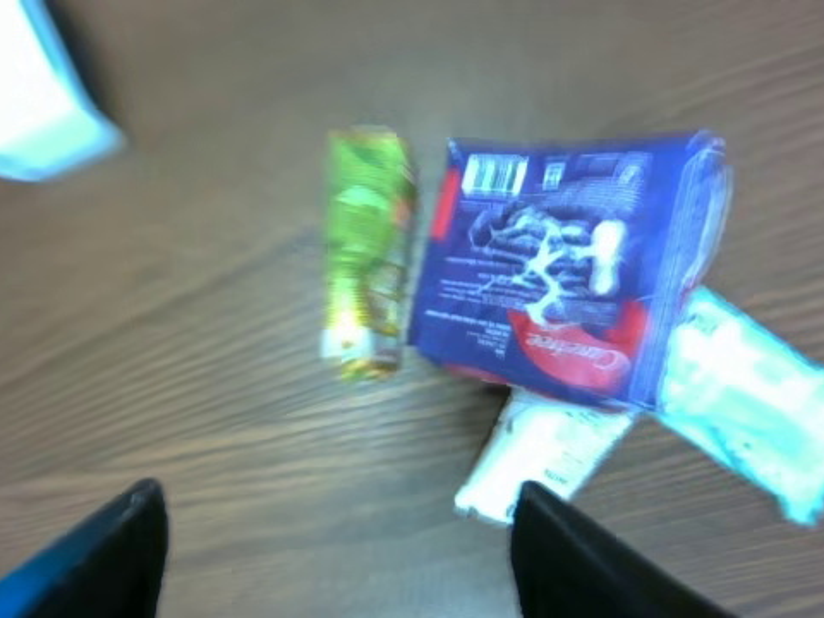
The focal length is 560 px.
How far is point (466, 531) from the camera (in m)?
0.34
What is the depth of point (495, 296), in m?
0.26
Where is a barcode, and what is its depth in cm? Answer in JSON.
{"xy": [496, 170], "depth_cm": 27.6}
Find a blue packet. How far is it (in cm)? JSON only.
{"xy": [575, 230], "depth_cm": 24.3}
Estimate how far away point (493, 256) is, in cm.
26.4
